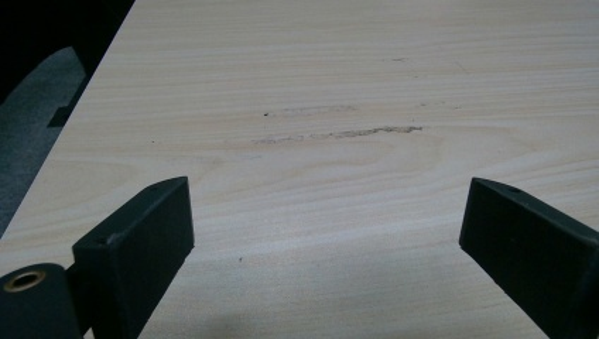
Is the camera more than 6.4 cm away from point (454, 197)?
Yes

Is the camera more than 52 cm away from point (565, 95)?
No

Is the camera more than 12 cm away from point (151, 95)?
Yes

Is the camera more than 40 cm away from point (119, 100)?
No

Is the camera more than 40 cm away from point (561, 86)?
No

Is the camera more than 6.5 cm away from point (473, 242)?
Yes

